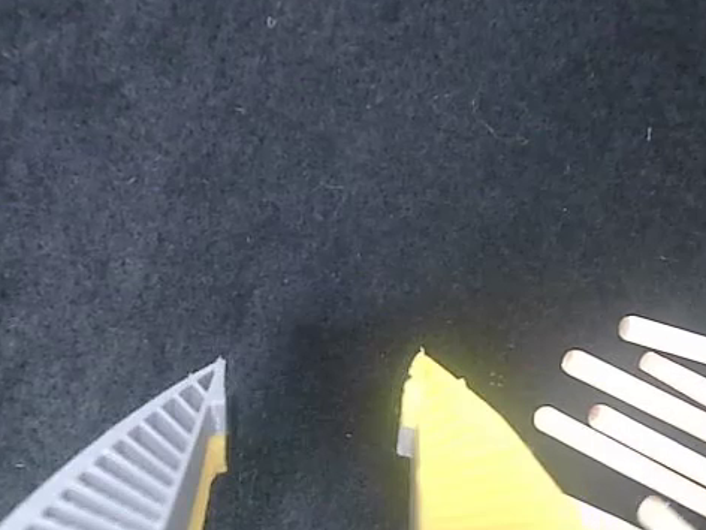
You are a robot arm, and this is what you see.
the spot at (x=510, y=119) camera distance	14.6 cm
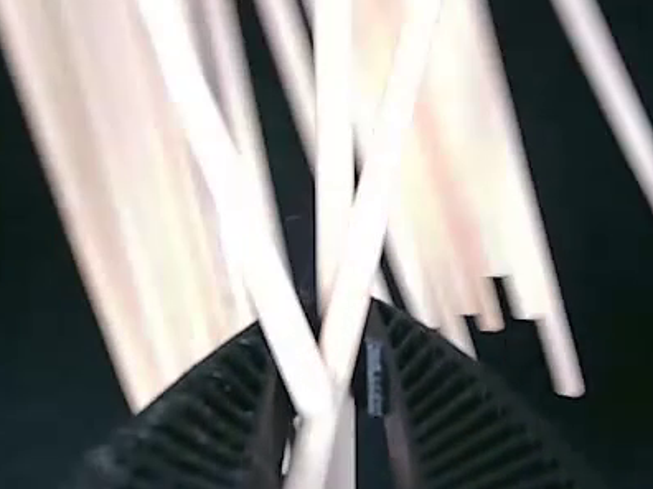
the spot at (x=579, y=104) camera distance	19.5 cm
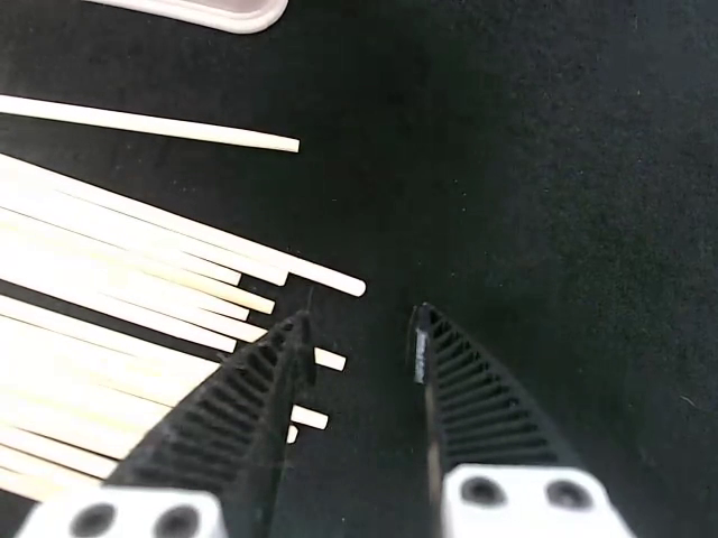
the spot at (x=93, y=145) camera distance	18.0 cm
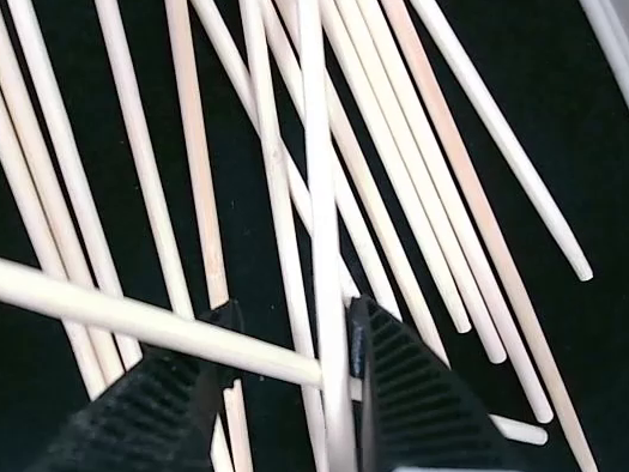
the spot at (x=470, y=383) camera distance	18.4 cm
